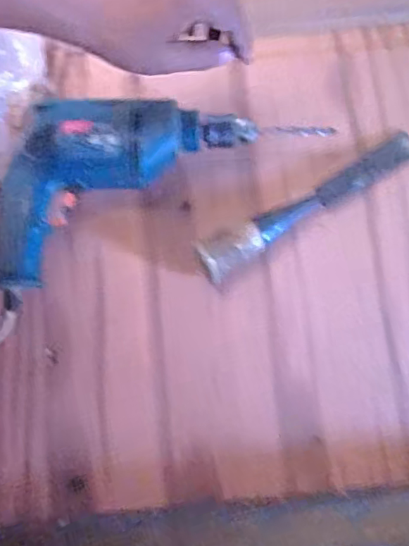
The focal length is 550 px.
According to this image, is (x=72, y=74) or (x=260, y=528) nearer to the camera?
(x=260, y=528)

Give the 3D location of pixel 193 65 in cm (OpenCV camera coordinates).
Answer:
(-0.9, -16.0, 41.5)

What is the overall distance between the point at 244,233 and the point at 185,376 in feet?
0.47

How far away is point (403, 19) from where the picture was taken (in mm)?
586

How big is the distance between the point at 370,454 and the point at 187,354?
183mm

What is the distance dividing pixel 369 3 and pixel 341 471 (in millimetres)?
476

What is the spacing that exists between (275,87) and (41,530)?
0.47 meters

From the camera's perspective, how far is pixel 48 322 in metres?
0.50

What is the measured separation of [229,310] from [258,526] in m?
0.19

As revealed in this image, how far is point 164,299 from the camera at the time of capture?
20.05 inches

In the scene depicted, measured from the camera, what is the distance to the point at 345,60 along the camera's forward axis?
0.57 m

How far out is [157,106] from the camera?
0.48 meters

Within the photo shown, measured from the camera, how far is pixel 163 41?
1.291 feet

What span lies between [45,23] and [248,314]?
0.971 feet

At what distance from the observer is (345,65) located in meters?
0.57

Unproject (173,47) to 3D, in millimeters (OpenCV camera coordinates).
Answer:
(-23, -167, 399)

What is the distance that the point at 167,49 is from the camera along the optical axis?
398 mm

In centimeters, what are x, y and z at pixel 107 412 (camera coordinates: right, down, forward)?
(-8.9, 12.8, 50.3)

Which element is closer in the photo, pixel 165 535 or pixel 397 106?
pixel 165 535

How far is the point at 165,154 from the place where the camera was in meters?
0.49

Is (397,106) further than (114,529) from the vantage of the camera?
Yes
